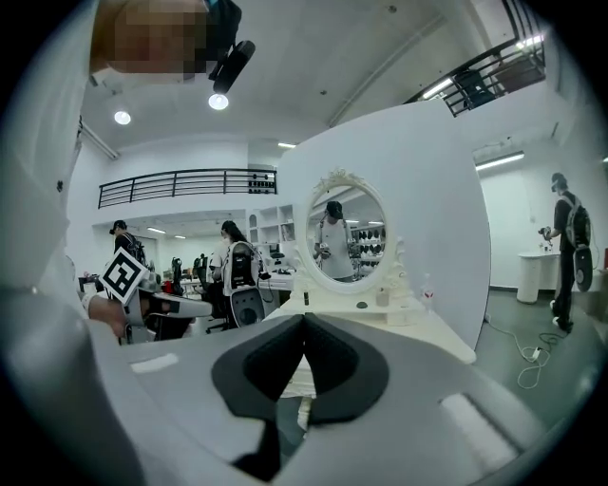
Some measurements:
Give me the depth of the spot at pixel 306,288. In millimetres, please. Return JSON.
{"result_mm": 821}
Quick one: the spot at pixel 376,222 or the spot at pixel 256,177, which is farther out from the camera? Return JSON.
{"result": "spot at pixel 256,177"}
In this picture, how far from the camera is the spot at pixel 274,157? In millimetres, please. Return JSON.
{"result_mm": 4492}
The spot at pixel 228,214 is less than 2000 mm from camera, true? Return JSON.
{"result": false}
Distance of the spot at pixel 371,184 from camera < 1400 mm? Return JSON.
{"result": true}
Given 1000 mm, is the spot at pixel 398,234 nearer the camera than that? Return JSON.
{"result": true}
